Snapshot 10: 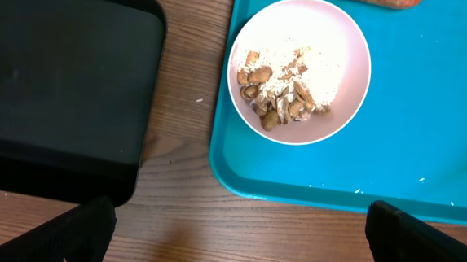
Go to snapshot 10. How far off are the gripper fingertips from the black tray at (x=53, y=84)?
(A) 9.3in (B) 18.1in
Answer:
(A)
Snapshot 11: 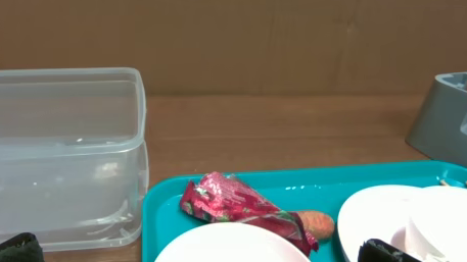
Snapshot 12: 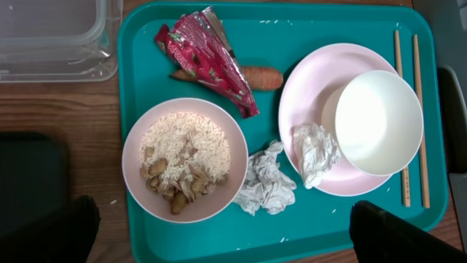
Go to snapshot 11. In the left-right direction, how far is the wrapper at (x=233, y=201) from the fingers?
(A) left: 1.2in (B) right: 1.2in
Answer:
(B)
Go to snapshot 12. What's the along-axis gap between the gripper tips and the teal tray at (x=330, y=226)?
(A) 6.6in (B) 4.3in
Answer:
(A)
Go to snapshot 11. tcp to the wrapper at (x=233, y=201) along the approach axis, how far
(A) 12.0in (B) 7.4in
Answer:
(B)
